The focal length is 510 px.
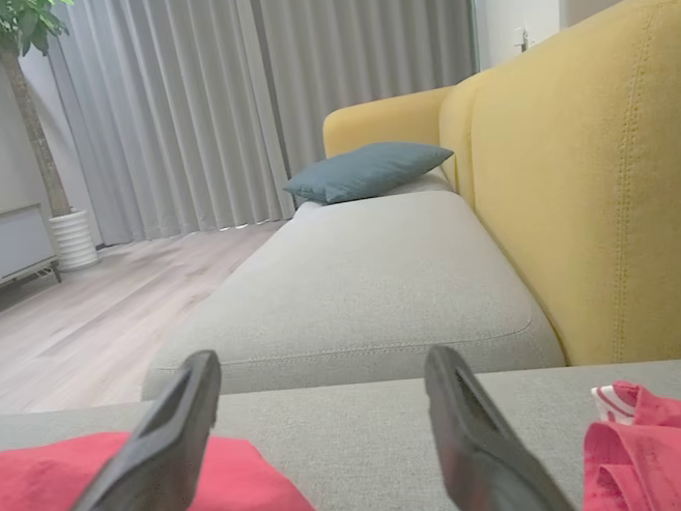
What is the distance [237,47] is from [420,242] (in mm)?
3196

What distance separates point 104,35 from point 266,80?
4.062 feet

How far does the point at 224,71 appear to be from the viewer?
3.765 m

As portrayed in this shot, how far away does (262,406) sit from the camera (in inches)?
17.35

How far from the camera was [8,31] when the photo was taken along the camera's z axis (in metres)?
3.115

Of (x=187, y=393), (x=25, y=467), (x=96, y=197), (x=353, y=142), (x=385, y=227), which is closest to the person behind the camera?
(x=187, y=393)

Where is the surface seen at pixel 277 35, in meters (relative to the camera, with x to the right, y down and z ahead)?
(-0.437, -1.486, 3.686)

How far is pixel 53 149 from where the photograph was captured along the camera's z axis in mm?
3735

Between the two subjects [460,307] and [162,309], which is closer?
[460,307]

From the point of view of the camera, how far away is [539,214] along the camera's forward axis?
28.71 inches

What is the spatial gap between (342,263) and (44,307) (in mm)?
2292

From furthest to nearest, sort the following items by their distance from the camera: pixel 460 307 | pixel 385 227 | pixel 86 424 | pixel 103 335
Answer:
pixel 103 335 → pixel 385 227 → pixel 460 307 → pixel 86 424

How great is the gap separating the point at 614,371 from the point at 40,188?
12.743 feet

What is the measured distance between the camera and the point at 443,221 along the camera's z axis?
3.751 ft

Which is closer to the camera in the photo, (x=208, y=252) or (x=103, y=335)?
(x=103, y=335)

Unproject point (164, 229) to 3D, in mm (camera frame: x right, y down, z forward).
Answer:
(-1413, -205, 4096)

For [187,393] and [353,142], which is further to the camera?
[353,142]

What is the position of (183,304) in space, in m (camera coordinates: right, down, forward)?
(-0.671, 0.208, 2.154)

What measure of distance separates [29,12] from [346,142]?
205.1 centimetres

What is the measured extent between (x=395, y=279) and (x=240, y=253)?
230.2 centimetres

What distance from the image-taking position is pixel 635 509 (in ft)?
0.654

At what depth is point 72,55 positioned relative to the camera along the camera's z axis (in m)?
3.863

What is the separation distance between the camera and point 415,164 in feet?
5.826
